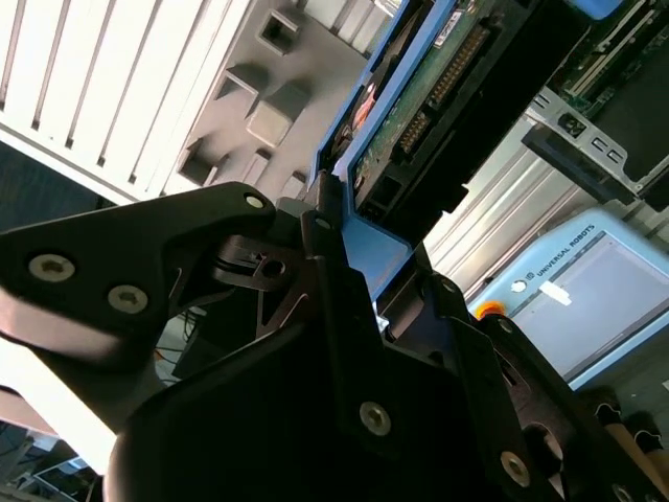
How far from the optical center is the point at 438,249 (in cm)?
51.7

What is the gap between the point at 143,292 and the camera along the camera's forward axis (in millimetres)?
73

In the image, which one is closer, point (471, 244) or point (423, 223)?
point (423, 223)

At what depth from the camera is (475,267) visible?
527 millimetres

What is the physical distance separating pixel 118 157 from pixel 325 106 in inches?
10.08

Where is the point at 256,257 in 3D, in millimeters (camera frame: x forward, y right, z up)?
(109, -20, -3)

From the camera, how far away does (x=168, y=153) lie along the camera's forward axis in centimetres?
48.2

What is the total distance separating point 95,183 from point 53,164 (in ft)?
0.17

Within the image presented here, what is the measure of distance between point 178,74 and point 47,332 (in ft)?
1.44

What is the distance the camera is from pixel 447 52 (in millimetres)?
118

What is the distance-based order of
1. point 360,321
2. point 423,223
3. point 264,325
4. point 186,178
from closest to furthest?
point 360,321 < point 264,325 < point 423,223 < point 186,178

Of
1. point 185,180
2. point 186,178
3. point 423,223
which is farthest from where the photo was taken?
point 185,180

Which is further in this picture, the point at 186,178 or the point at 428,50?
the point at 186,178

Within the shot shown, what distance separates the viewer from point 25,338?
6.6 cm

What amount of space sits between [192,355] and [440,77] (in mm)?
1310

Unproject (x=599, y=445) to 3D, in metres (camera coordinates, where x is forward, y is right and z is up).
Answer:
(0.095, 0.062, -0.046)

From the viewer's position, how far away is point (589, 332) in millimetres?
531

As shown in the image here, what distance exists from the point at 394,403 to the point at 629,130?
0.40 meters

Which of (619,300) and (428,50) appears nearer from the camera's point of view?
(428,50)

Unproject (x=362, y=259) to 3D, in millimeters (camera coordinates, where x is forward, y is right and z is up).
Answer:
(140, 10, -4)

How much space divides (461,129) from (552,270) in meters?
0.42

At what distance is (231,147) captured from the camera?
463 millimetres

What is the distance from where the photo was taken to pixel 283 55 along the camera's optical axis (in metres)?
0.42
